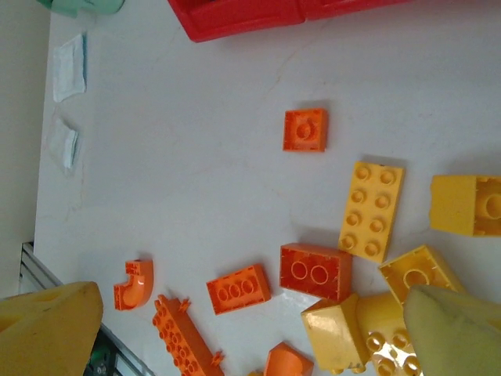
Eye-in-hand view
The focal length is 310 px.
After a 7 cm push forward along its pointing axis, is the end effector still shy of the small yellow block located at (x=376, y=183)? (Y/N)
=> Y
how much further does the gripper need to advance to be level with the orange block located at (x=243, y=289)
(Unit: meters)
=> Something like 0.131 m.
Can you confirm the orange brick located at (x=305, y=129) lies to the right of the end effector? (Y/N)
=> Y
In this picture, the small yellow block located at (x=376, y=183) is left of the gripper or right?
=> Confirmed: right.
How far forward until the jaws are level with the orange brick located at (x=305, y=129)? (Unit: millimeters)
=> 162 mm from the fingertips.
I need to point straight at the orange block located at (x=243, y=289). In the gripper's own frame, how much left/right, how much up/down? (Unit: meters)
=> You'd move 0.008 m to the left and 0.128 m down.
